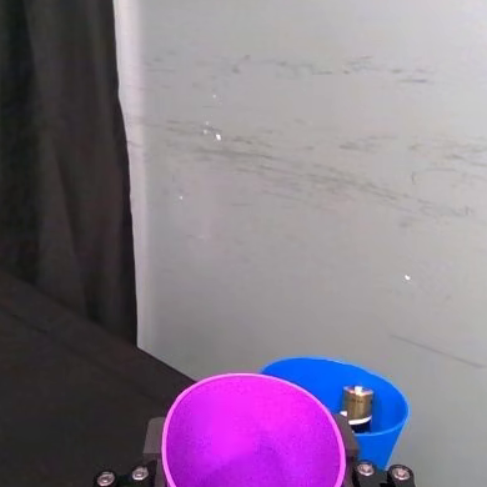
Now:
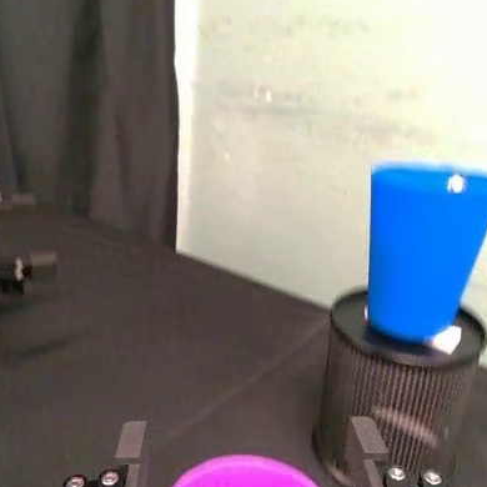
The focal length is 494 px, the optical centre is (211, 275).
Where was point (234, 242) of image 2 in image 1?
[194, 285]
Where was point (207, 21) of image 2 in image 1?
[152, 53]
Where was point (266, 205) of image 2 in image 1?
[223, 250]
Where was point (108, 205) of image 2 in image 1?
[57, 251]
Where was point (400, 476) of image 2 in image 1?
on the gripper
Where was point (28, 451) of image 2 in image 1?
out of view
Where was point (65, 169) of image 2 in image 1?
[6, 219]
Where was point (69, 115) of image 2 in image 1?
[4, 164]
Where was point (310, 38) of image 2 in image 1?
[257, 77]
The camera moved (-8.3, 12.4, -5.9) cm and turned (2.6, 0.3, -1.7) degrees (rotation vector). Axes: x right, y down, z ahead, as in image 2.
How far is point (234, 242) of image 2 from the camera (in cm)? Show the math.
In image 1: (194, 285)
Lens distortion: small
Corrected for the turn = (194, 285) rotated by (-2.6, -0.3, 1.7) degrees = (191, 307)
Parallax in y = 307 - 242 = 65 px
Pixels from centre = 307 - 275 = 32 px
Depth = (focal length * move down - pixels from centre * move ahead) / parallax = (494 * 12.4 - 32 * (-5.9)) / 65 = (6125.6 - (-188.8)) / 65 = 6314.4 / 65 = 97.1 cm
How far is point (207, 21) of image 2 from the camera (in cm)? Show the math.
In image 1: (152, 53)
Lens distortion: small
Corrected for the turn = (152, 53) rotated by (-2.6, -0.3, 1.7) degrees = (157, 78)
Parallax in y = 78 - 21 = 57 px
Pixels from centre = 78 - 275 = -197 px
Depth = (focal length * move down - pixels from centre * move ahead) / parallax = (494 * 12.4 - (-197) * (-5.9)) / 57 = (6125.6 - 1162.3) / 57 = 4963.3 / 57 = 87.1 cm
